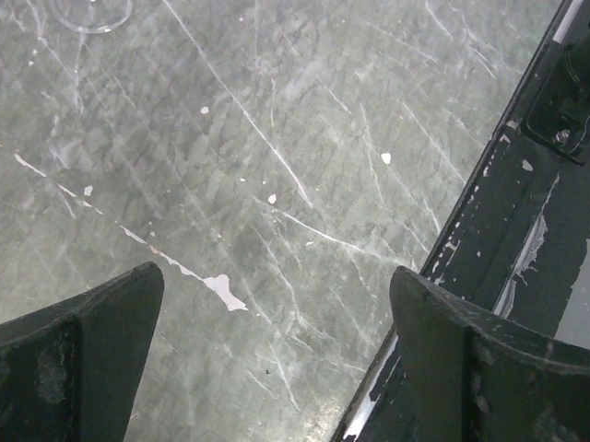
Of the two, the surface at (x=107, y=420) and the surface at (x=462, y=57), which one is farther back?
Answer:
surface at (x=462, y=57)
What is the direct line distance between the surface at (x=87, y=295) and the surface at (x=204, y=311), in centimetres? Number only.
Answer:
19
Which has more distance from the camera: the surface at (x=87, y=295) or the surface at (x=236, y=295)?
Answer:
surface at (x=236, y=295)
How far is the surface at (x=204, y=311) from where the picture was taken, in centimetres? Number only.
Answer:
29
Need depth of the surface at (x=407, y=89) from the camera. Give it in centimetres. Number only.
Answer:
36
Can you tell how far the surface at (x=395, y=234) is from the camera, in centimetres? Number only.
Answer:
33
